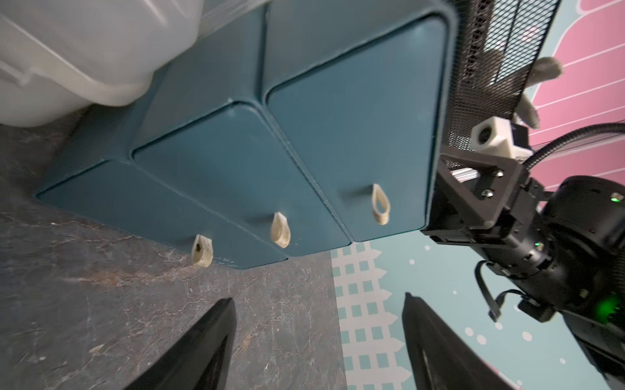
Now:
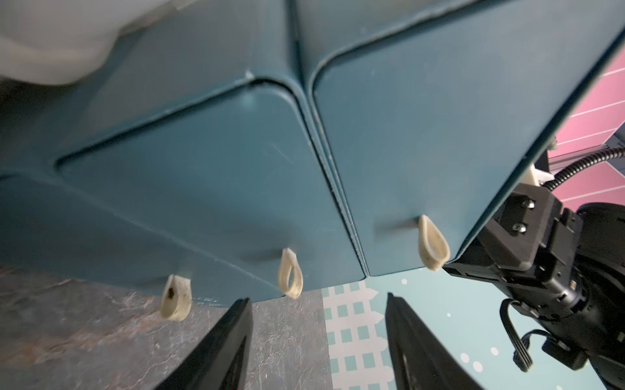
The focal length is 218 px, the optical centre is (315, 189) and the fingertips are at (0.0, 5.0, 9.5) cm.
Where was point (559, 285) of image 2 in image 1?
[516, 241]
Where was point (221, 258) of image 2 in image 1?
[231, 220]
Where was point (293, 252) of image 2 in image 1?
[282, 215]
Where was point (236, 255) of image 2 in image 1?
[241, 218]
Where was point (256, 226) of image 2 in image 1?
[250, 193]
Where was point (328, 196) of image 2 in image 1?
[296, 169]
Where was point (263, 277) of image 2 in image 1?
[264, 237]
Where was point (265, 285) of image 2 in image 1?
[267, 246]
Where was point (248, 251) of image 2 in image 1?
[250, 215]
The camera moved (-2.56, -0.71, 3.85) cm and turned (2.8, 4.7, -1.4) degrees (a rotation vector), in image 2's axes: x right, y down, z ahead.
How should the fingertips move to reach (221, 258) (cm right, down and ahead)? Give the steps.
In image 1: (231, 220)
Lens distortion: small
With the camera's turn undone = (231, 220) rotated by (-2.8, -4.7, 1.4) degrees = (208, 230)
Parallax in y = 230 - 258 = -28 px
Pixels from centre = 230 - 189 = 41 px
Depth = (focal length * move down - pixels from centre * move ahead) / parallax = (218 * (-0.71) - 41 * 3.85) / (-28) = (-154.78 - 157.85) / (-28) = -312.63 / (-28) = 11.2 cm
Right of the camera ≈ -4.8 cm
Down from the camera ≈ 3.3 cm
Offset = (right, down, depth) - fingertips = (-4.8, 3.3, 11.2) - (0.0, 5.0, 9.5) = (-4.8, -1.7, 1.7) cm
Between the fingers? no
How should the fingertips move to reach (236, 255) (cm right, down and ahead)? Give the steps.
In image 1: (241, 218)
Lens distortion: small
With the camera's turn undone = (241, 218) rotated by (-2.8, -4.7, 1.4) degrees = (219, 228)
Parallax in y = 228 - 255 = -27 px
Pixels from centre = 228 - 189 = 39 px
Depth = (focal length * move down - pixels from centre * move ahead) / parallax = (218 * (-0.71) - 39 * 3.85) / (-27) = (-154.78 - 150.15) / (-27) = -304.93 / (-27) = 11.3 cm
Right of the camera ≈ -4.1 cm
Down from the camera ≈ 3.2 cm
Offset = (right, down, depth) - fingertips = (-4.1, 3.2, 11.3) - (0.0, 5.0, 9.5) = (-4.1, -1.8, 1.8) cm
Between the fingers? no
